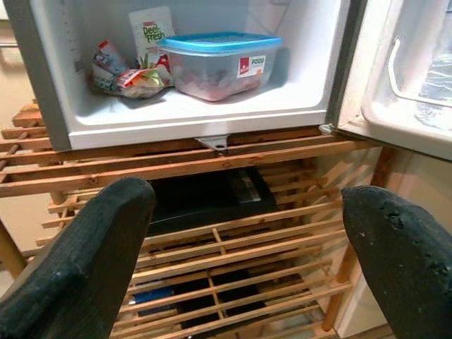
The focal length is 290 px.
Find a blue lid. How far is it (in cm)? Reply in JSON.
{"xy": [195, 44], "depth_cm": 40.9}
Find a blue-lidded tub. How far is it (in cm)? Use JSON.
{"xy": [215, 66], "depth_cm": 40.8}
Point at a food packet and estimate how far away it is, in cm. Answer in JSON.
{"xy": [151, 24], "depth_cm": 47.2}
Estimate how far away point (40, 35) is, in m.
0.31
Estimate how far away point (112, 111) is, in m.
0.40
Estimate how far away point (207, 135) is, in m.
0.41
